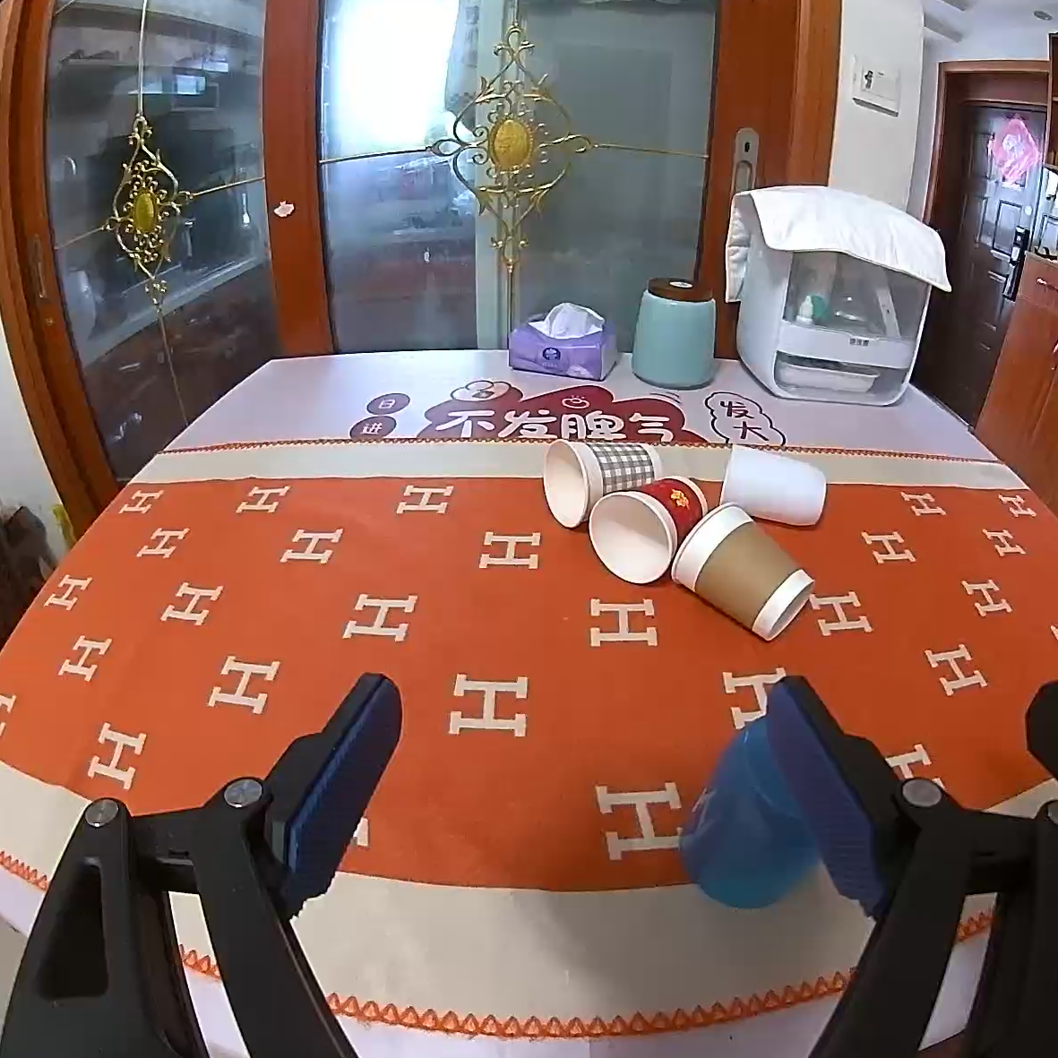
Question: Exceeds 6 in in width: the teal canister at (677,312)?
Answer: no

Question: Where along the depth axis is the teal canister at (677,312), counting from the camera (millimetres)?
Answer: Roughly 676 mm.

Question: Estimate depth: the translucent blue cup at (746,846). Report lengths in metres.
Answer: Roughly 0.197 m.

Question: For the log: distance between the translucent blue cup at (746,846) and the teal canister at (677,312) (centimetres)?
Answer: About 63.5 cm apart.

